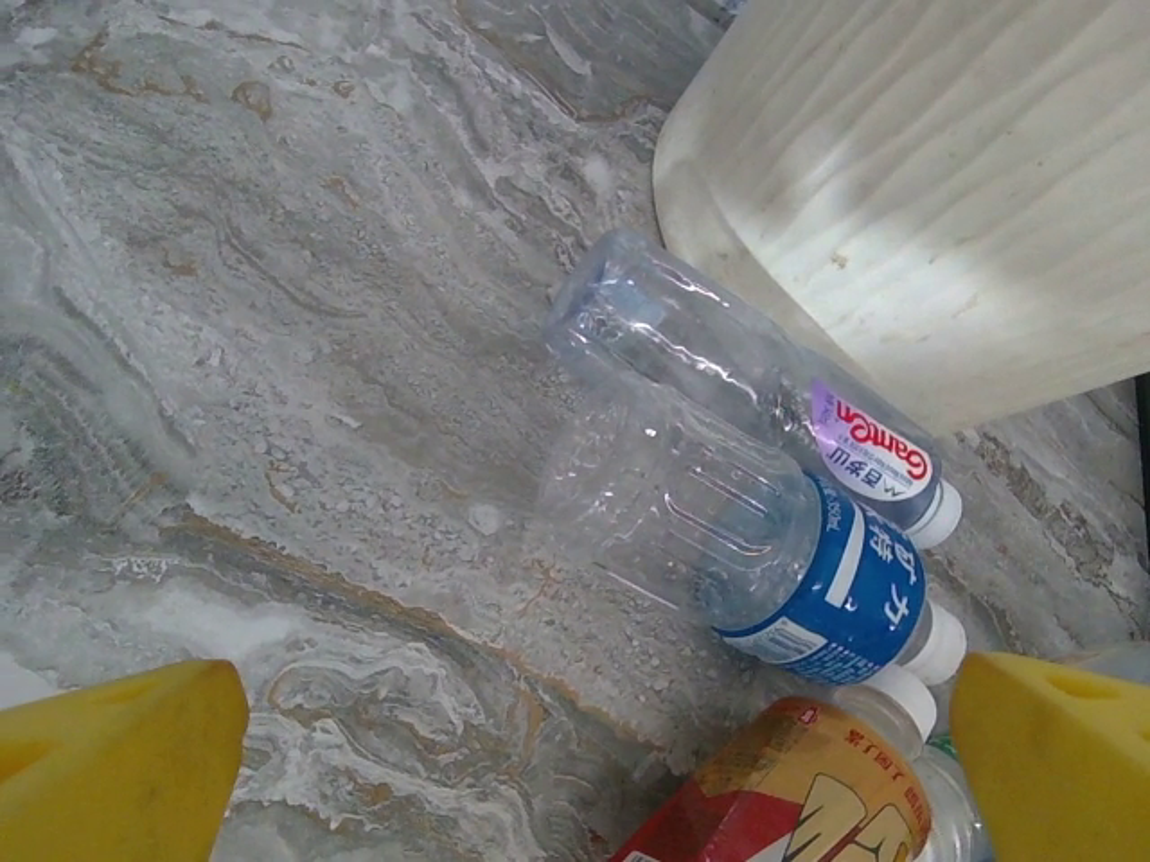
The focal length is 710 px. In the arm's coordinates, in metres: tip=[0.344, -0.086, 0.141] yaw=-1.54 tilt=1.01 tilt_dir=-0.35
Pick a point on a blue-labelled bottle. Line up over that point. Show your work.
Blue-labelled bottle: pixel (696, 512)
Going straight down, the gripper lands at: (363, 736)
Error right in the image ≈ 0.072 m
Error up in the image ≈ 0.059 m
Image right, in the arm's axes = (cos(yaw), sin(yaw)) = (cos(-1.54), sin(-1.54)) = (0.031, -1.000)
Image up, in the arm's axes = (-sin(yaw), cos(yaw)) = (1.000, 0.031)
Move = error right · image right + error up · image up = 0.072 · (0.031, -1.000) + 0.059 · (1.000, 0.031) = (0.061, -0.070) m
Target = tip + move = (0.344, -0.086) + (0.061, -0.070) = (0.405, -0.156) m
Distance to move = √(0.061² + (-0.070)²) = 0.093 m
Lined up already (within 0.02 m)? 0.093 ≥ 0.02, so no
